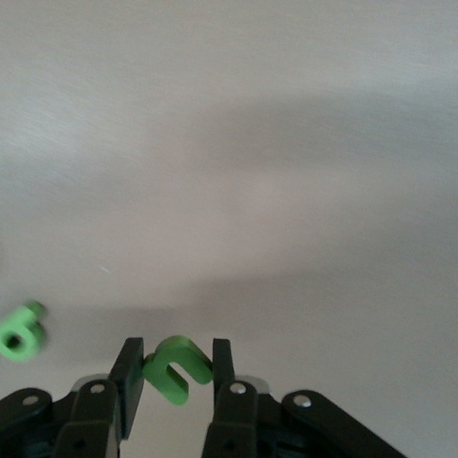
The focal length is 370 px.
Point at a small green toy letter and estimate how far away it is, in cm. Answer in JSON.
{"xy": [176, 348], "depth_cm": 15.0}
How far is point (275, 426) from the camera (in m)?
0.11
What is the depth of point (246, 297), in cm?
19.9
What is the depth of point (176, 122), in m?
0.18
